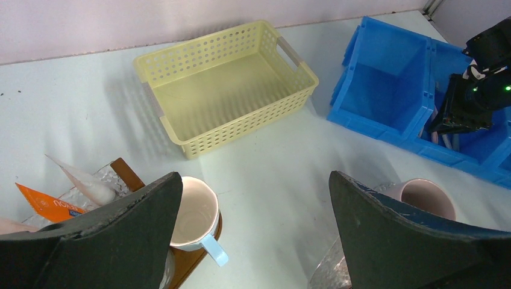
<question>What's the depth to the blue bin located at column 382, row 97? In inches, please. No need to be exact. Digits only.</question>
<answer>24</answer>
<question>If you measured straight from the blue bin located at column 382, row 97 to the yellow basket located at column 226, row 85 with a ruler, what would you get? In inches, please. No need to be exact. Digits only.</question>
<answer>14</answer>
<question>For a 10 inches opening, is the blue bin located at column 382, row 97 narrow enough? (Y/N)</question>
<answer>Y</answer>
